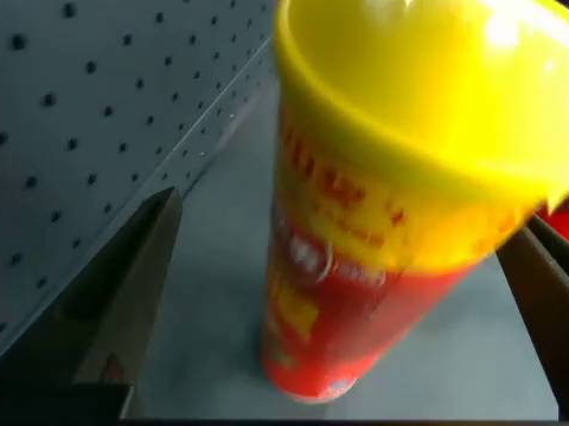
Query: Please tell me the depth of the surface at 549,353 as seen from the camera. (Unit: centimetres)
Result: approximately 9 centimetres
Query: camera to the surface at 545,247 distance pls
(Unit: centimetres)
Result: approximately 10 centimetres
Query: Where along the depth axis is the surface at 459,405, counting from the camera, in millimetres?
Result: approximately 224 millimetres
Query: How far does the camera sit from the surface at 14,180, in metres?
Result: approximately 0.16 metres
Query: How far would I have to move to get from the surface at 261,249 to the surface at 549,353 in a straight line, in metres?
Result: approximately 0.21 metres
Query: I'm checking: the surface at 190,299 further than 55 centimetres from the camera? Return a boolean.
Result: false
